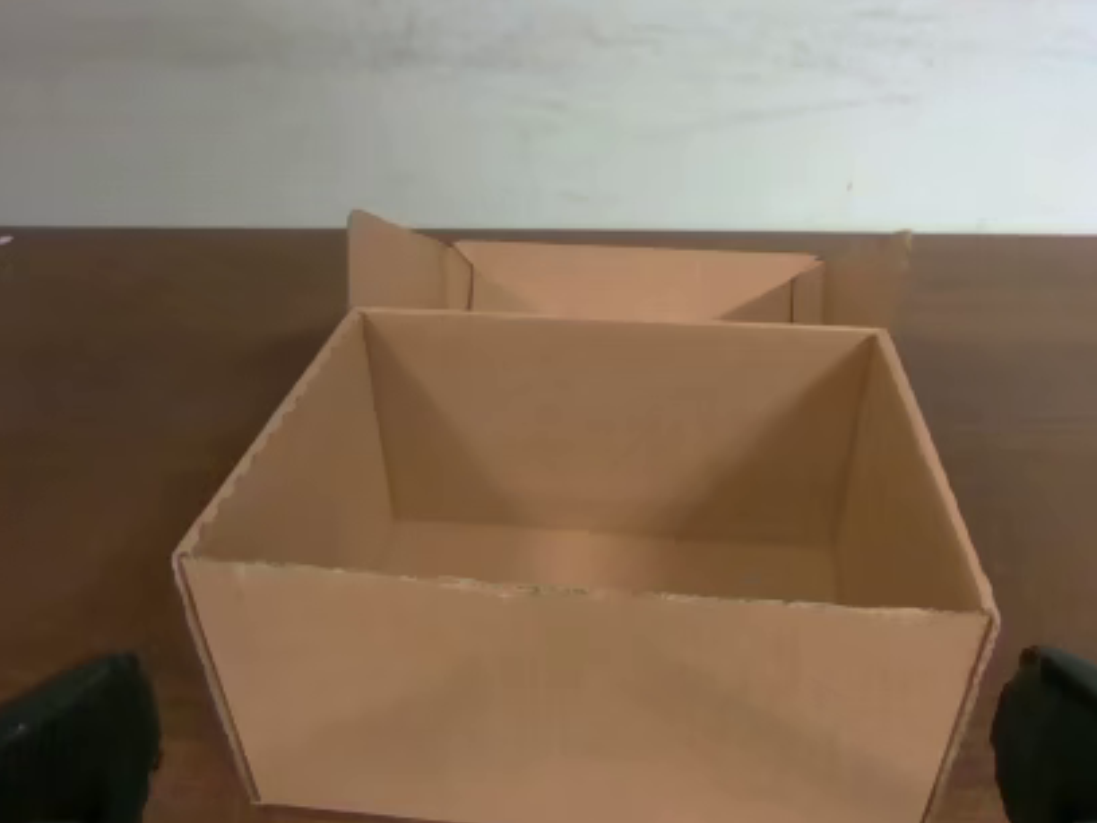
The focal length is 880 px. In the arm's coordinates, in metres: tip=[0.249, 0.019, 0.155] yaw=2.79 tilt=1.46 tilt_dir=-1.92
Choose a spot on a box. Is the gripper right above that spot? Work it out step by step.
Box: at (525, 662)
Going straight down, the gripper lands: below the image
Error right in the image ≈ -0.016 m
Error up in the image ≈ 0.084 m
Image right, in the arm's axes = (cos(yaw), sin(yaw)) = (cos(2.79), sin(2.79)) = (-0.939, 0.344)
Image up, in the arm's axes = (-sin(yaw), cos(yaw)) = (-0.344, -0.939)
Move = error right × image right + error up × image up = -0.016 × (-0.939, 0.344) + 0.084 × (-0.344, -0.939) = (-0.014, -0.084) m
New position = tip + move = (0.249, 0.019) + (-0.014, -0.084) = (0.235, -0.065) m
Distance to move = √((-0.014)² + (-0.084)²) = 0.085 m
Lined up (within 0.02 m)? 0.085 ≥ 0.02, so no
